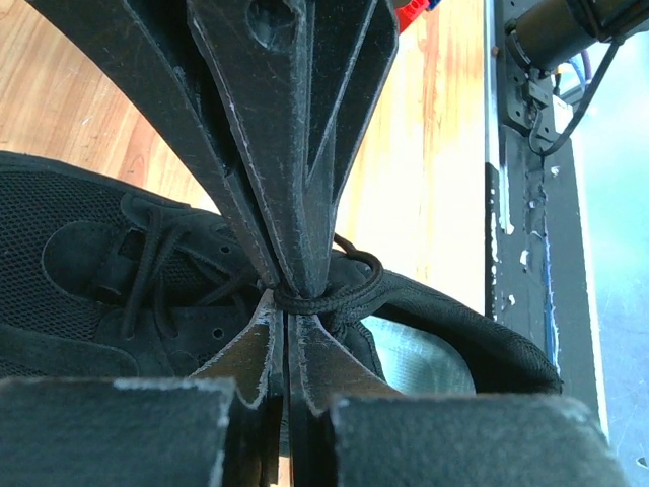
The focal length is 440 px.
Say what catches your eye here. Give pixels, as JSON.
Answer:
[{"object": "lace", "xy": [354, 293]}]

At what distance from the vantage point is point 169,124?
0.091 meters

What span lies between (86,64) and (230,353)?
21.8 cm

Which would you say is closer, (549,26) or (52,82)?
(52,82)

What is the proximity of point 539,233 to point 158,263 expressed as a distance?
1.168ft

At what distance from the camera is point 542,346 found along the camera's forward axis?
366mm

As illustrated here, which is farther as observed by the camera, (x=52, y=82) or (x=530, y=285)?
(x=530, y=285)

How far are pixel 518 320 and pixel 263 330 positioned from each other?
31.0 cm

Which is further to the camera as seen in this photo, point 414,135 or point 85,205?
point 414,135

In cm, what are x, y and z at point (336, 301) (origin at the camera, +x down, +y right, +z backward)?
(1.8, 0.3, -13.3)

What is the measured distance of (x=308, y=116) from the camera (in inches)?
3.69

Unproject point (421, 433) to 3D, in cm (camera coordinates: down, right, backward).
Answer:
(1.4, 0.7, -3.3)

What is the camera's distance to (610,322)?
42.0cm

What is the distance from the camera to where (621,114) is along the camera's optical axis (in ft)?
1.810

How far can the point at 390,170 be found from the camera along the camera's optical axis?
1.084 ft

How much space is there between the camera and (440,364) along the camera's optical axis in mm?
232

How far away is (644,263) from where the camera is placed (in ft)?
1.581

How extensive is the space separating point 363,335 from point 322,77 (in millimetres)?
88
